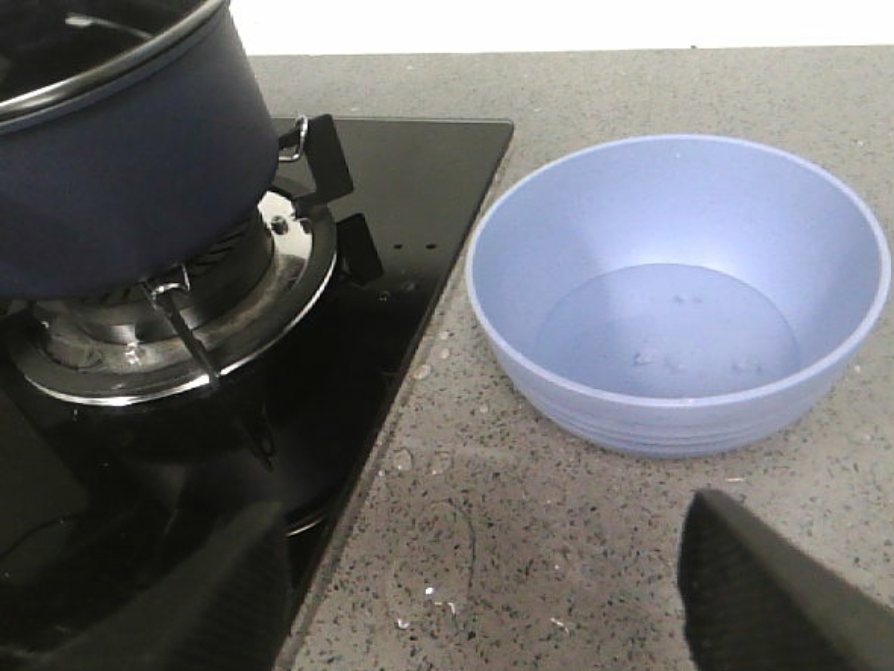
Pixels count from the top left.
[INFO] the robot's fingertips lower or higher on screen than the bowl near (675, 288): lower
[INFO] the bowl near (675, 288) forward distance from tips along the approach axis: 9 inches
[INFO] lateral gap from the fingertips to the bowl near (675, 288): right: 3 inches
